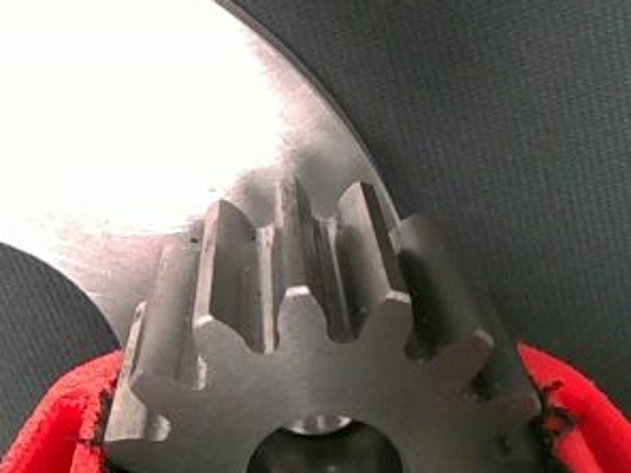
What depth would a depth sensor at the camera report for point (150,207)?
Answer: 0.104 m, roughly.
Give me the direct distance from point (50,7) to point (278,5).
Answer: Close to 0.028 m.
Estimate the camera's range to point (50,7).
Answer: It's roughly 0.093 m from the lens.
